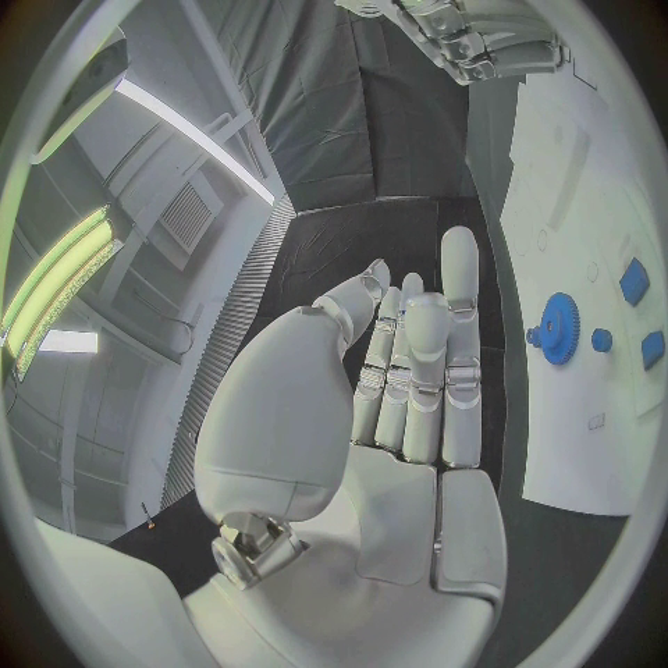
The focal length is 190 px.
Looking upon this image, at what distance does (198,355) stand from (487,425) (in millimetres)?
1960

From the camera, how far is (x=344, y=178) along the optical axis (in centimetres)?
103.7

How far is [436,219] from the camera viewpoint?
0.917m

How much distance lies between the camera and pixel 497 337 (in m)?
0.688

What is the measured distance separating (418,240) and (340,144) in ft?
2.063

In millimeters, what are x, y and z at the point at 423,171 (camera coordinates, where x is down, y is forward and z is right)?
(-772, 896, 510)

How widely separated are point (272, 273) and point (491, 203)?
1208mm

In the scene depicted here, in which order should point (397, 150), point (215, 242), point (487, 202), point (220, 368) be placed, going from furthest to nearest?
point (215, 242)
point (220, 368)
point (397, 150)
point (487, 202)

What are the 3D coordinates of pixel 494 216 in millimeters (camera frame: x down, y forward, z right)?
(-203, 293, 337)

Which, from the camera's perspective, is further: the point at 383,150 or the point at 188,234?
the point at 188,234

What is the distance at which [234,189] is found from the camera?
5.792 feet

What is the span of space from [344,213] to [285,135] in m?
0.563

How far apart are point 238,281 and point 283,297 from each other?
58.4 cm

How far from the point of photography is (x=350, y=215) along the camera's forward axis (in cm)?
113.3

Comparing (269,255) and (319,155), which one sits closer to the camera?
(319,155)

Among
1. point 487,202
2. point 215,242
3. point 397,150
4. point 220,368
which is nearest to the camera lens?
point 487,202

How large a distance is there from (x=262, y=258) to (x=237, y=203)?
40.67 inches

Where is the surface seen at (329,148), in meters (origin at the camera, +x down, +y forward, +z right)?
(-0.879, 0.909, -0.050)

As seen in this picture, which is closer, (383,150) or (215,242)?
(383,150)

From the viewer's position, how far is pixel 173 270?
1.375 metres

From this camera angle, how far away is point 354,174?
99.9cm

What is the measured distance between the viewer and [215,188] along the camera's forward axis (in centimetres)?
154.5

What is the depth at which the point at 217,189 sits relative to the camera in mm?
1576
